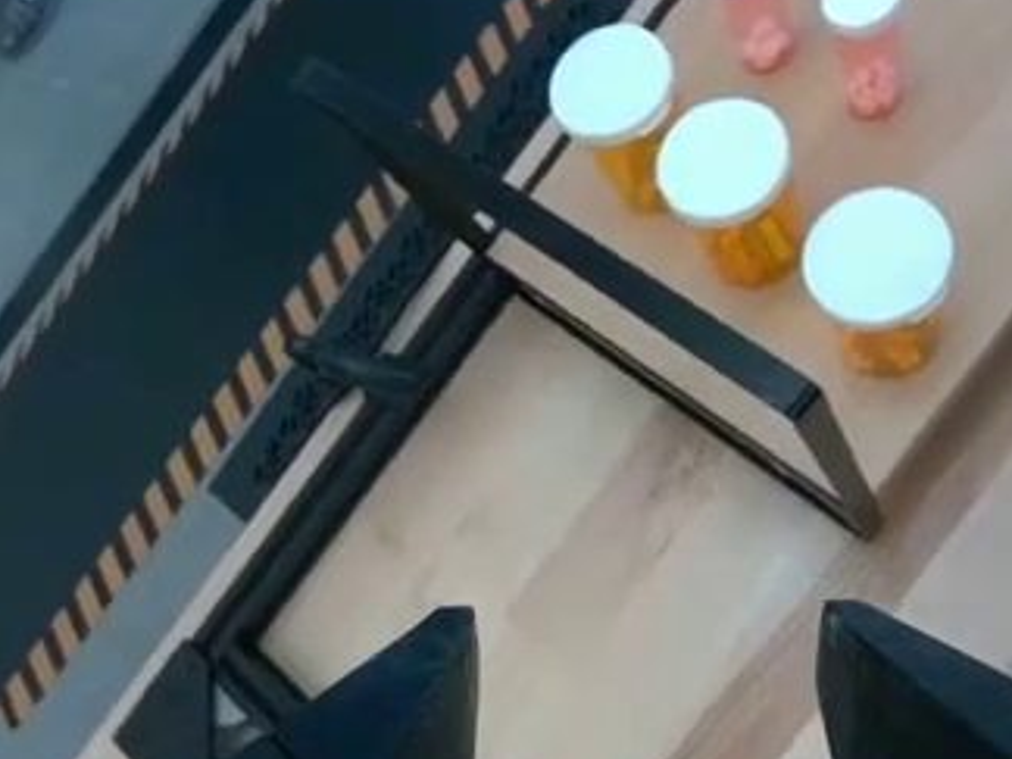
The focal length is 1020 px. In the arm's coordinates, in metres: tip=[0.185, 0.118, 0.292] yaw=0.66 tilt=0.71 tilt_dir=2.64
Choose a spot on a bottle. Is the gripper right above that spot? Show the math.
Bottle: at (726, 148)
Spot straight below the gripper: (849, 744)
Error right in the image ≈ -0.015 m
Error up in the image ≈ 0.191 m
Image right, in the arm's axes = (cos(yaw), sin(yaw)) = (cos(0.66), sin(0.66)) = (0.790, 0.613)
Image up, in the arm's axes = (-sin(yaw), cos(yaw)) = (-0.613, 0.790)
Move = error right * image right + error up * image up = -0.015 * (0.790, 0.613) + 0.191 * (-0.613, 0.790) = (-0.129, 0.142) m
New position = tip + move = (0.185, 0.118) + (-0.129, 0.142) = (0.056, 0.260) m
Length of the move = sqrt((-0.129)^2 + 0.142^2) = 0.192 m
Lined up (within 0.02 m)? 0.192 >= 0.02, so no
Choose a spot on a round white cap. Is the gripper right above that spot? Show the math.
Round white cap: at (879, 235)
Spot straight below the gripper: (849, 744)
Error right in the image ≈ 0.031 m
Error up in the image ≈ 0.149 m
Image right, in the arm's axes = (cos(yaw), sin(yaw)) = (cos(0.66), sin(0.66)) = (0.790, 0.613)
Image up, in the arm's axes = (-sin(yaw), cos(yaw)) = (-0.613, 0.790)
Move = error right * image right + error up * image up = 0.031 * (0.790, 0.613) + 0.149 * (-0.613, 0.790) = (-0.067, 0.137) m
New position = tip + move = (0.185, 0.118) + (-0.067, 0.137) = (0.118, 0.255) m
Length of the move = sqrt((-0.067)^2 + 0.137^2) = 0.153 m
Lined up (within 0.02 m)? 0.153 >= 0.02, so no
